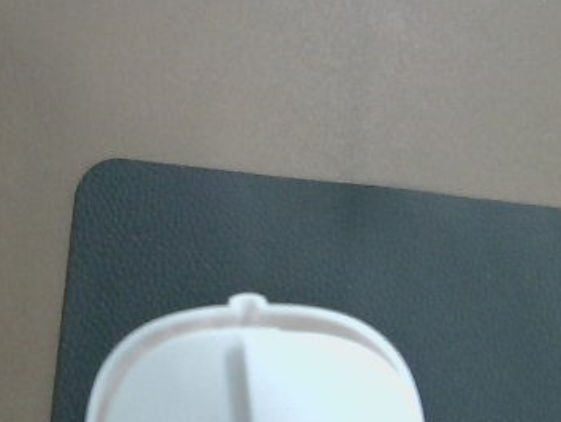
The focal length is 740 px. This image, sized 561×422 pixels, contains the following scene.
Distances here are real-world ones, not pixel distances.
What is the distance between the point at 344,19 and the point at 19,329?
0.125 meters

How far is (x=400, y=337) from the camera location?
0.200m

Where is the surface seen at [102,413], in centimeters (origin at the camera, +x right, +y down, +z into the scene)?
(-4.1, 4.7, 16.5)

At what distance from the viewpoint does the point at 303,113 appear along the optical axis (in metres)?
0.208

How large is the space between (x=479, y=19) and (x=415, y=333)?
96 mm

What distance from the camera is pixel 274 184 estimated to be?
200 millimetres

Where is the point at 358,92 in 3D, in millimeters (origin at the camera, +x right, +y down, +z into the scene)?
(22, -33, 214)

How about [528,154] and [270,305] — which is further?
[528,154]

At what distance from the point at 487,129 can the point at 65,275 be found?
0.415 ft

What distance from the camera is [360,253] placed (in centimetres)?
20.2

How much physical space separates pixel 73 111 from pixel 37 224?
3.2 cm

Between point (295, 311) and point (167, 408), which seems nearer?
point (167, 408)

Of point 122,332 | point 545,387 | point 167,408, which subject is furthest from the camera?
point 545,387

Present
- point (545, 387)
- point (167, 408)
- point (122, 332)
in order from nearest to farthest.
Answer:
point (167, 408), point (122, 332), point (545, 387)

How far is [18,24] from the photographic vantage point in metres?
0.194

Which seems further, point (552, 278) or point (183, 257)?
point (552, 278)

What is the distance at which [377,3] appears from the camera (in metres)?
0.221

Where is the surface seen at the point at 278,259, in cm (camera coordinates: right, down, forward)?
(-0.1, 1.3, 19.6)

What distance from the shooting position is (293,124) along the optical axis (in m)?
0.207

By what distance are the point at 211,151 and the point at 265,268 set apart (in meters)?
0.035

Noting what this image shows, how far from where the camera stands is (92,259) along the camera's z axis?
18.4 cm

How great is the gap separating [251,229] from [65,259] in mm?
49

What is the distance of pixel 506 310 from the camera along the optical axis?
0.686 ft
